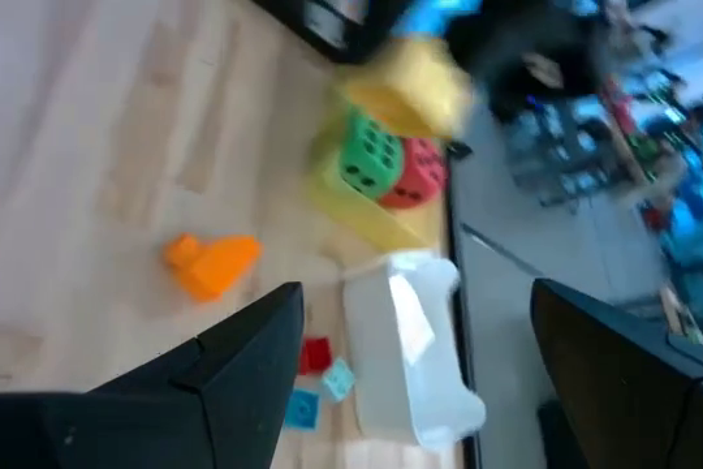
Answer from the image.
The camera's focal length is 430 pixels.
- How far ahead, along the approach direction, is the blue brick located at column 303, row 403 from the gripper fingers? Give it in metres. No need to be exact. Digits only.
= 0.21
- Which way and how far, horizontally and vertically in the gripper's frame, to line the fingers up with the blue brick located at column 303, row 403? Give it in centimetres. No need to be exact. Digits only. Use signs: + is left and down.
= (+9, +22)
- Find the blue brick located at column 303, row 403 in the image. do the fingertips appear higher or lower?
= higher
